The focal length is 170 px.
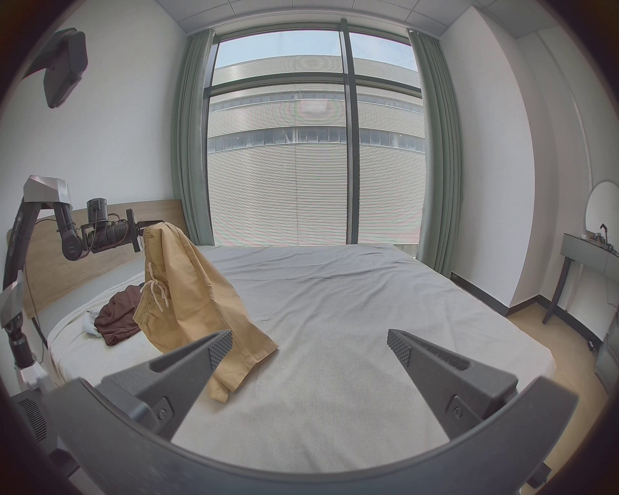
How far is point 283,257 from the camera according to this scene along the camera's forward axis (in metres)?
1.154

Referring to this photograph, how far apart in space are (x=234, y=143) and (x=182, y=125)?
21.79 inches

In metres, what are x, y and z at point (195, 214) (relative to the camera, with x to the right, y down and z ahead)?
(-1.067, -0.310, 1.372)

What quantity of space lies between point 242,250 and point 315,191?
2.744ft

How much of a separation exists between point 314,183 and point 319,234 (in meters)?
0.484

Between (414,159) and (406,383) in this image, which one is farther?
(414,159)

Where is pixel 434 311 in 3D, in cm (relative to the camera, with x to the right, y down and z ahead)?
(45.9, 23.3, 50.4)

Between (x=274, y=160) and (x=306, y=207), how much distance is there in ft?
1.723

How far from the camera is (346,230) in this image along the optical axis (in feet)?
5.195

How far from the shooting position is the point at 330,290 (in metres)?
0.722

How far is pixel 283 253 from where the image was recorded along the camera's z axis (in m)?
1.266

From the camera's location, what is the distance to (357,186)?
1.373 metres

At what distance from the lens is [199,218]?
1.395m

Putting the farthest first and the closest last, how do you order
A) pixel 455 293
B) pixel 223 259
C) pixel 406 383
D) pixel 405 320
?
pixel 223 259 > pixel 455 293 > pixel 405 320 > pixel 406 383

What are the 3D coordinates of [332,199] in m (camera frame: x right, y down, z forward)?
(0.223, -0.446, 1.532)

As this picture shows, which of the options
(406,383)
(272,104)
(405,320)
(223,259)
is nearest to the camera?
(406,383)

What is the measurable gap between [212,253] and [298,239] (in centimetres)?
78.3

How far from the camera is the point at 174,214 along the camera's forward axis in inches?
49.85

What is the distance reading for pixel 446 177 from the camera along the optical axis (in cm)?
118.4

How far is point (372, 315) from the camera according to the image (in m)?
0.533

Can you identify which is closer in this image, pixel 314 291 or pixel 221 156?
pixel 314 291

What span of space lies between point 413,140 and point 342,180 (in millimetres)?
800

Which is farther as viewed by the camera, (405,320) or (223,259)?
(223,259)
